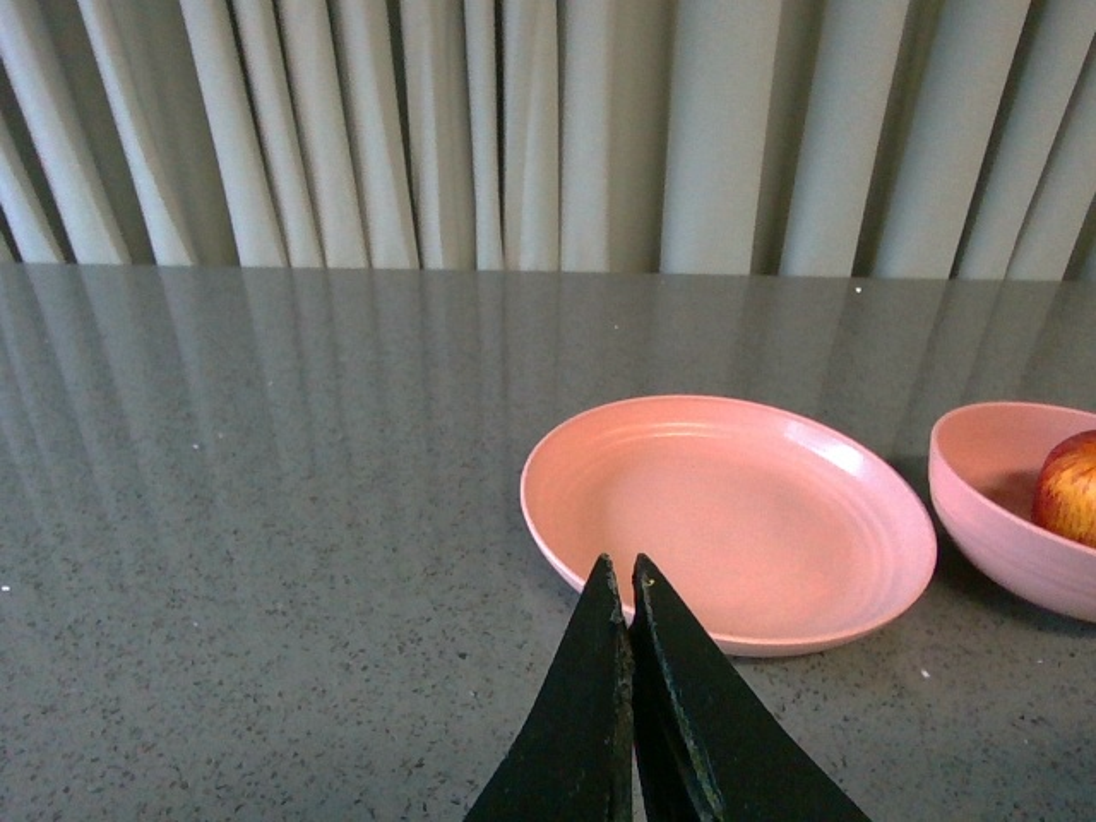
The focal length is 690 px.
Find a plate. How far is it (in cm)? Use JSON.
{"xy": [793, 540], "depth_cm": 33.9}
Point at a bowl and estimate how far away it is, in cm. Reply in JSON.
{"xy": [987, 446], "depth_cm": 35.9}
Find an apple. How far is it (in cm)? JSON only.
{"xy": [1064, 509], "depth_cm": 30.5}
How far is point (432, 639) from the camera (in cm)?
28.6
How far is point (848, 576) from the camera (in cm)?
31.4
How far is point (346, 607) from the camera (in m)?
0.301
